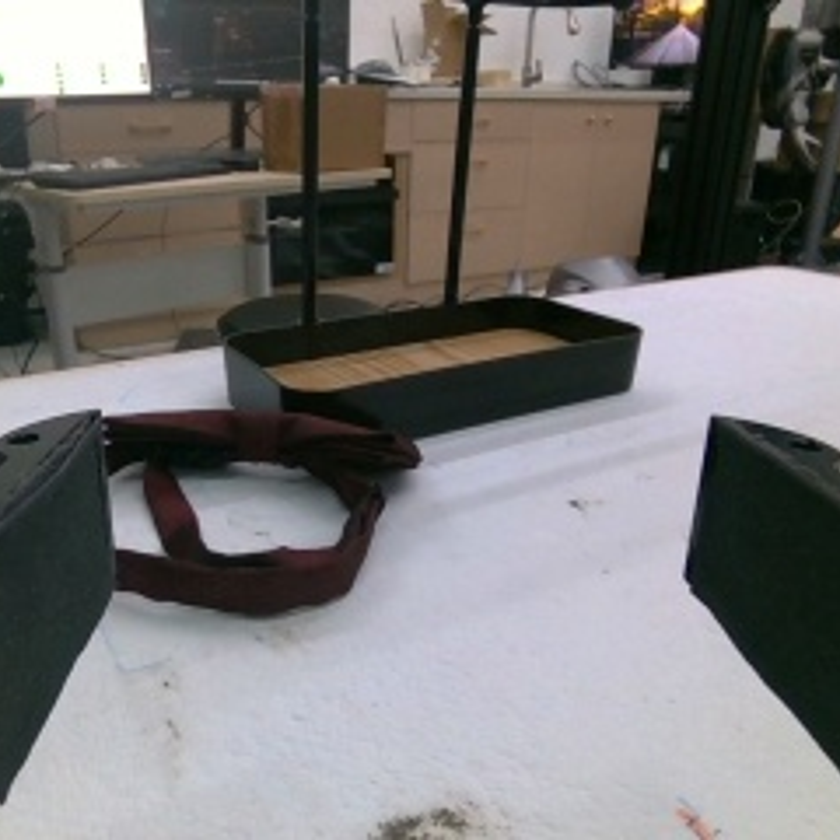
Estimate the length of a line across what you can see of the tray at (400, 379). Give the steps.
Real size ≈ 20.2 cm
Edges: (229, 397), (638, 342)
Apparent size = √((638 - 229)² + (397 - 342)²) = 413 px
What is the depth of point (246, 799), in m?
0.16
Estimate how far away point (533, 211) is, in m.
2.87
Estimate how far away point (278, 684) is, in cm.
19.4
